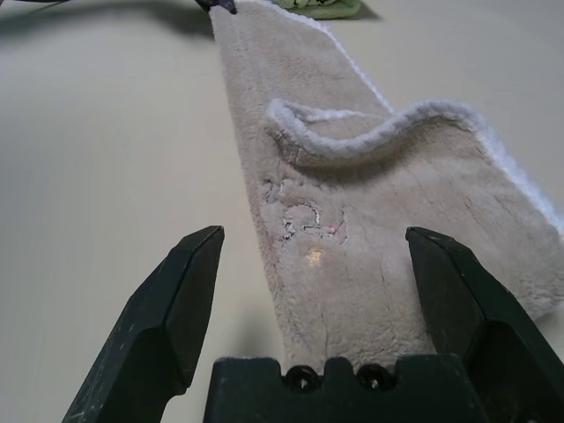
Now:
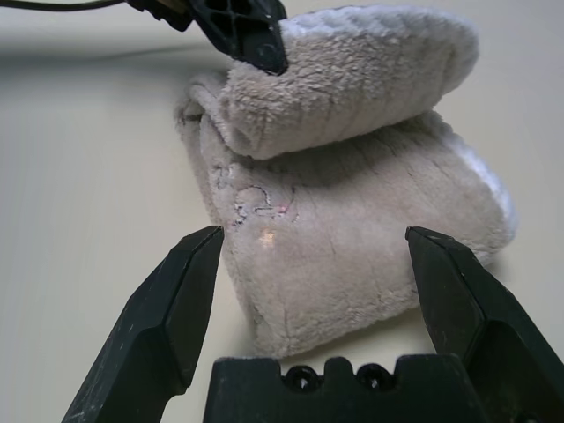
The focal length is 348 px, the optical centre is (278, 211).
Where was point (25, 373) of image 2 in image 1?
[62, 337]
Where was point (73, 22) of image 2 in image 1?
[97, 39]
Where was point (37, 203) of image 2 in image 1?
[69, 193]
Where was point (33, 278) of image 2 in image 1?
[67, 257]
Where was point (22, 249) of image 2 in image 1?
[56, 232]
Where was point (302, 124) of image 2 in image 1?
moved
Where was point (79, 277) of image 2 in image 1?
[109, 257]
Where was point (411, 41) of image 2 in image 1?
moved
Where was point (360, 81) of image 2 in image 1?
moved
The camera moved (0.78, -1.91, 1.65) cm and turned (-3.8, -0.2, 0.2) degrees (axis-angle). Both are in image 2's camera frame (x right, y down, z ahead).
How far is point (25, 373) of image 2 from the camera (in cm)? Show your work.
Match in image 1: (62, 337)
Lens distortion: small
Without the rotation = (62, 337) rotated by (3.8, 0.2, -0.2) degrees = (69, 312)
Disparity in y = 312 - 373 = -61 px
Pixels from centre = 312 - 211 = 101 px
Depth = (focal length * move down - pixels from centre * move ahead) / disparity = (348 * (-1.91) - 101 * 1.65) / (-61) = (-664.68 - 166.65) / (-61) = -831.33 / (-61) = 13.6 cm
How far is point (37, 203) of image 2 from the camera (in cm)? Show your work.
Match in image 1: (69, 193)
Lens distortion: small
Without the rotation = (69, 193) rotated by (3.8, 0.2, -0.2) degrees = (69, 171)
Disparity in x = 69 - 37 = 32 px
Pixels from centre = 69 - 278 = -209 px
Depth = (focal length * move right - pixels from centre * move ahead) / disparity = (348 * 0.78 - (-209) * 1.65) / 32 = (271.44 - (-344.85)) / 32 = 616.29 / 32 = 19.3 cm
